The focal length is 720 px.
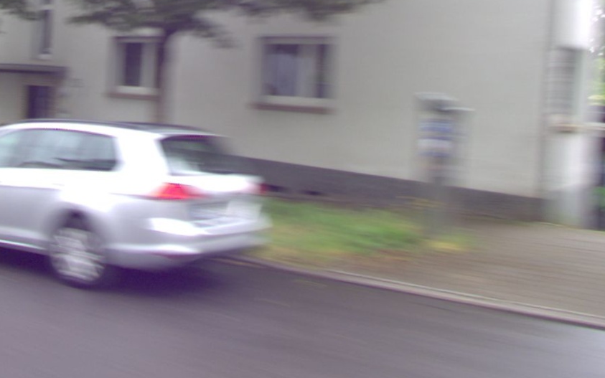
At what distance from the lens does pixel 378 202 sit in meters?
12.1

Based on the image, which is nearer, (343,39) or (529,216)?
(529,216)

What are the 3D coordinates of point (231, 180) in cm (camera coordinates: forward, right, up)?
(650, -65, 8)

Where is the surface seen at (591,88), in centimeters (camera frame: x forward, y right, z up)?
(1302, 472, 169)

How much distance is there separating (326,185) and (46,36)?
325 inches

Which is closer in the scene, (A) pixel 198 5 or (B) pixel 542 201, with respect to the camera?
(A) pixel 198 5

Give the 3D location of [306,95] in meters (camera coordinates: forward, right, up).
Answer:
(12.75, 0.05, 1.60)

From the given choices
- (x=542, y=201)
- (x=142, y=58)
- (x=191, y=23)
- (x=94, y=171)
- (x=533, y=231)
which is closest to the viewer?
(x=94, y=171)

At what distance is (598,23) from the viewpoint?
1311cm

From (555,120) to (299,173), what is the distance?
396 centimetres

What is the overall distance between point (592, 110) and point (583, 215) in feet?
5.75

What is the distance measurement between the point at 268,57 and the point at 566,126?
493 cm

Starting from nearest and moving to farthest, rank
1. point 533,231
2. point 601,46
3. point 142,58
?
point 533,231, point 601,46, point 142,58

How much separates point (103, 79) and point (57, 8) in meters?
2.24

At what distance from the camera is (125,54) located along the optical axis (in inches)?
599

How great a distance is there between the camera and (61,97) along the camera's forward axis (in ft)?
51.3

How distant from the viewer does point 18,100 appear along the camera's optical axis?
16430 mm

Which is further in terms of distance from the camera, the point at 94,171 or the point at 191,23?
the point at 191,23

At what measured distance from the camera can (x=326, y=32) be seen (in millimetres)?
12276

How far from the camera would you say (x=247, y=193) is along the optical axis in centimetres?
659

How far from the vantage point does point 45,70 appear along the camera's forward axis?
15.8m

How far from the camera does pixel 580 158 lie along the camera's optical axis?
502 inches

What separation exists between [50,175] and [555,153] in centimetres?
739
